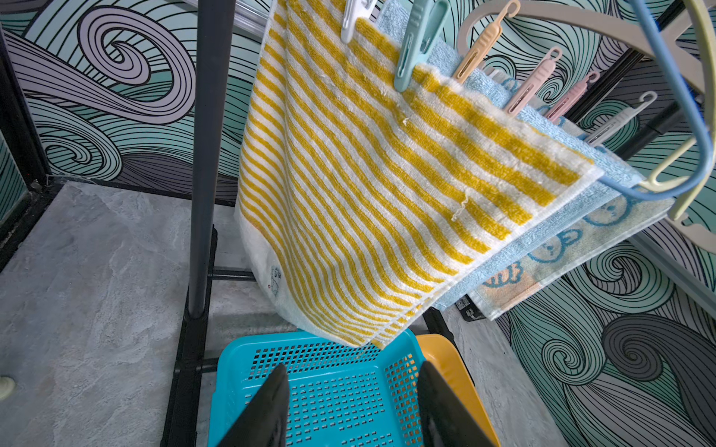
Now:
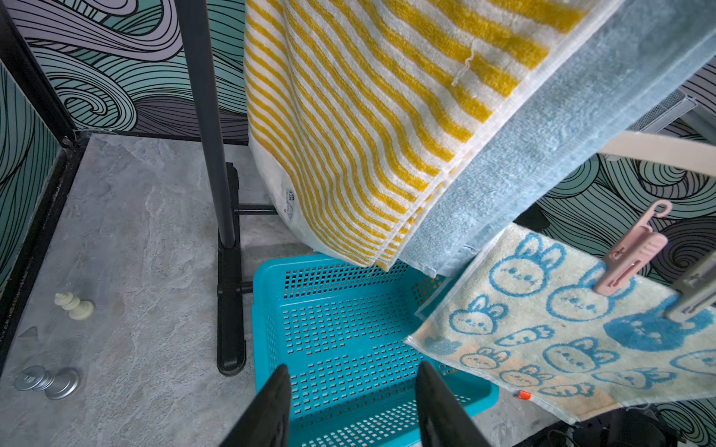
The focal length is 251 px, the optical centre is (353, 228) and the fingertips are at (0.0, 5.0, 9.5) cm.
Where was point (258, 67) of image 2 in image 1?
[255, 156]
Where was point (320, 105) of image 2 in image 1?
[314, 201]
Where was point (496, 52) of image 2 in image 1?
[487, 202]
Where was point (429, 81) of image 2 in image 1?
[426, 207]
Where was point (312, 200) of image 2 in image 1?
[303, 284]
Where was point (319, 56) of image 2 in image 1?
[317, 161]
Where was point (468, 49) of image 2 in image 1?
[462, 193]
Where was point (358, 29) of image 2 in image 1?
[360, 151]
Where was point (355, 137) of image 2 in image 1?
[351, 235]
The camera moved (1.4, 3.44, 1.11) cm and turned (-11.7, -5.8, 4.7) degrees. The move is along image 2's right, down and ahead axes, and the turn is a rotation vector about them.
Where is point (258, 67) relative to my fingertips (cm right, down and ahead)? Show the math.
In image 1: (255, 156)
Lens distortion: small, but non-square pixels can throw off triangulation
Depth by eye ≈ 23.7 cm
Right of the camera ≈ -9.0 cm
Down from the camera ≈ -14.2 cm
From the fingertips = (right, down, depth) − fingertips = (-9.0, -14.2, 23.7) − (0.0, 5.0, 9.5) = (-9.0, -19.2, 14.2) cm
If I closed now, would that point be between the fingertips? no
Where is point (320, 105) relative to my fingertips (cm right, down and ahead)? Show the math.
In image 1: (314, 201)
Lens distortion: small, but non-square pixels can throw off triangulation
Depth by eye ≈ 21.5 cm
Right of the camera ≈ -2.8 cm
Down from the camera ≈ -9.8 cm
From the fingertips = (right, down, depth) − fingertips = (-2.8, -9.8, 21.5) − (0.0, 5.0, 9.5) = (-2.8, -14.8, 12.0) cm
If I closed now, would that point be between the fingertips? no
